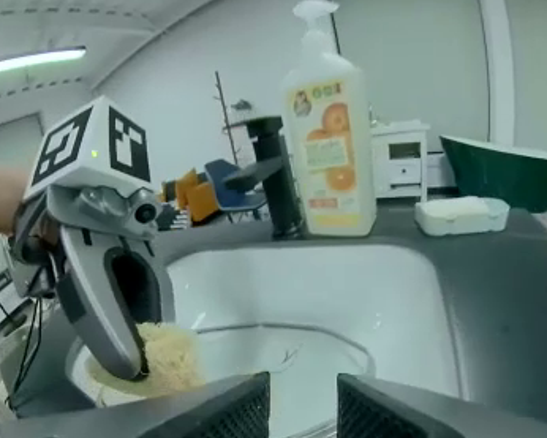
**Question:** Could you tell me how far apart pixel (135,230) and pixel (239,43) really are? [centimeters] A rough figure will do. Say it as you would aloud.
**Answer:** Three hundred twenty-nine centimetres.

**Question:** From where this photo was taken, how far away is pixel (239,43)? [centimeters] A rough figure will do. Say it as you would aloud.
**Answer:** Two hundred sixty-seven centimetres.

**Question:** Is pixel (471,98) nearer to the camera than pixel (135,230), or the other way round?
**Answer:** Pixel (135,230).

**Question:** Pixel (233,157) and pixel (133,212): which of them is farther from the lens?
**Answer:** Pixel (233,157).

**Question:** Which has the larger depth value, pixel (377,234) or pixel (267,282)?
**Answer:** Pixel (267,282).

